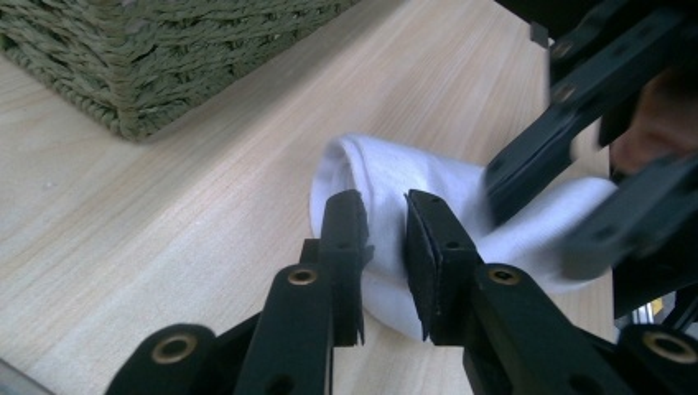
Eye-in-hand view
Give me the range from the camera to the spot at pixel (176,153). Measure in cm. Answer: 14.5
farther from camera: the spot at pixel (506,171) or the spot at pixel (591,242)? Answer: spot at pixel (506,171)
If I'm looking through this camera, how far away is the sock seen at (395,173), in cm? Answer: 11.3
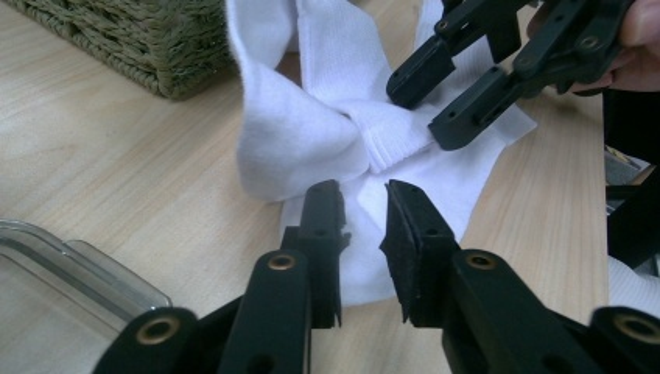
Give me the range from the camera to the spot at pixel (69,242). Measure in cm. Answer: 11.4
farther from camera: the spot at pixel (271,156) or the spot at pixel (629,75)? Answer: spot at pixel (629,75)
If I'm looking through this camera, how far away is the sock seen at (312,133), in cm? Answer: 11.3
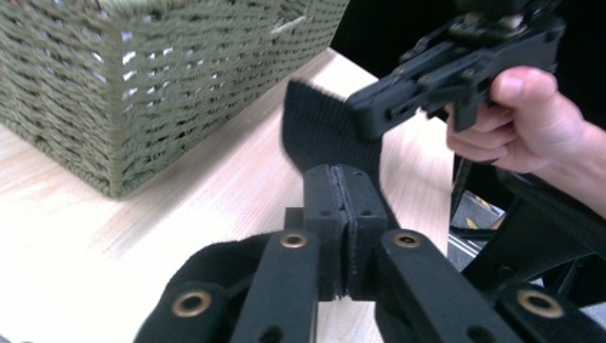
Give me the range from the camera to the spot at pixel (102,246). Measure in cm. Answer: 16.7
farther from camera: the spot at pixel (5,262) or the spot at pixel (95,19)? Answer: spot at pixel (5,262)
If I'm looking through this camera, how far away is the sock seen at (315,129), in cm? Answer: 17.6
